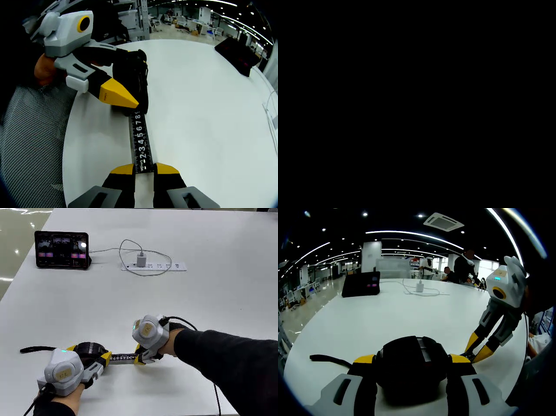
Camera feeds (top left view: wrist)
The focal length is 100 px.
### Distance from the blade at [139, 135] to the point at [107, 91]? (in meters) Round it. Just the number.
0.07

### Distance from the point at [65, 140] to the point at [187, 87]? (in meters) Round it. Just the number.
0.27

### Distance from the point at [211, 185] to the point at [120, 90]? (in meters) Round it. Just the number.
0.19

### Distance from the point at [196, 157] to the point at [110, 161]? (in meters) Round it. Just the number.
0.13

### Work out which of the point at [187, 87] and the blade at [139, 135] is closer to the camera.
blade at [139, 135]

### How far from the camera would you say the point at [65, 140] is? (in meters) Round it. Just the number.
0.15

